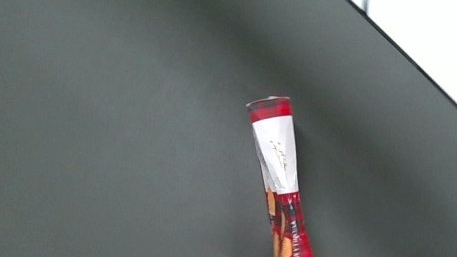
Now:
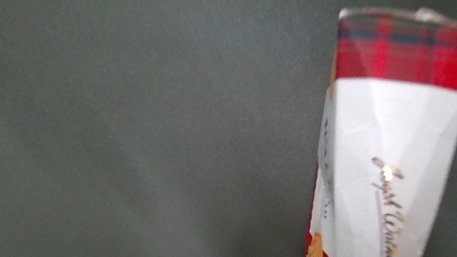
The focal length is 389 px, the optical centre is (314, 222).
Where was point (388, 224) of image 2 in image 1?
[280, 158]
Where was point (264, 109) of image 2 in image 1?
[227, 146]
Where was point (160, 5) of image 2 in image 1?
[168, 116]
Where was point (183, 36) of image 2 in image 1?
[182, 126]
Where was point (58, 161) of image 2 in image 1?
[139, 199]
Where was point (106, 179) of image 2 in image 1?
[163, 200]
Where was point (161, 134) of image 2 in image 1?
[184, 171]
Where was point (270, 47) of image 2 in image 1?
[221, 119]
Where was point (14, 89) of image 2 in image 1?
[112, 172]
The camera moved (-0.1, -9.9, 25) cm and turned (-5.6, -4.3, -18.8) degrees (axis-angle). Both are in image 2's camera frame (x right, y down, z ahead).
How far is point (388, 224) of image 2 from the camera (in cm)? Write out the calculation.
Match in image 1: (280, 158)
Lens distortion: small
Without the rotation = (280, 158) rotated by (5.6, 4.3, 18.8) degrees = (337, 116)
Parallax in y = 116 − 224 = -108 px
Pixels from centre = 116 − 222 = -106 px
Depth = (focal length × move down − pixels from centre × move ahead) / parallax = (389 × (-9.9) − (-106) × 25) / (-108) = (-3851.1 − (-2650)) / (-108) = -1201.1 / (-108) = 11.1 cm
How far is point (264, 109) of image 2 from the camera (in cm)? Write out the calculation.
Match in image 1: (227, 146)
Lens distortion: small
Without the rotation = (227, 146) rotated by (5.6, 4.3, 18.8) degrees = (290, 88)
Parallax in x = 290 − 264 = 26 px
Pixels from centre = 290 − 314 = -24 px
Depth = (focal length × move right − pixels from centre × move ahead) / parallax = (389 × (-0.1) − (-24) × 25) / 26 = (-38.9 − (-600)) / 26 = 561.1 / 26 = 21.6 cm
